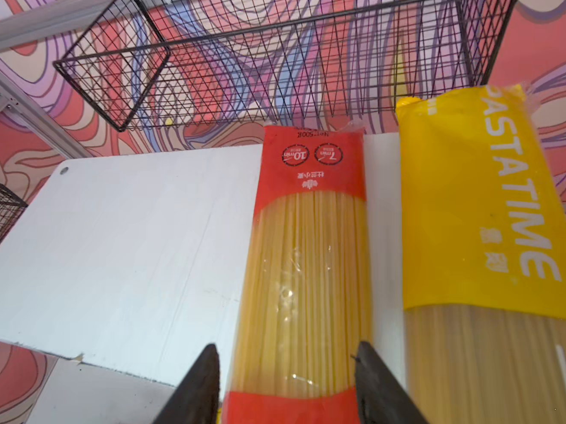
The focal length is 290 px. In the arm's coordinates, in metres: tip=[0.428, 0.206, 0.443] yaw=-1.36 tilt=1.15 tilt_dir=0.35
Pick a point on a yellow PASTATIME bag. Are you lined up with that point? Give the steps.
Yellow PASTATIME bag: at (474, 213)
Where the gripper would land if lowered vertically: (313, 382)
Gap right in the picture ≈ 0.093 m
Gap up in the picture ≈ 0.067 m
Picture right, in the arm's axes = (cos(yaw), sin(yaw)) = (cos(-1.36), sin(-1.36)) = (0.209, -0.978)
Picture up, in the arm's axes = (-sin(yaw), cos(yaw)) = (0.978, 0.209)
Move = gap right · picture right + gap up · picture up = 0.093 · (0.209, -0.978) + 0.067 · (0.978, 0.209) = (0.085, -0.077) m
Target = tip + move = (0.428, 0.206) + (0.085, -0.077) = (0.513, 0.129) m
Length of the move = √(0.085² + (-0.077)²) = 0.115 m
Lined up (within 0.02 m)? 0.115 ≥ 0.02, so no
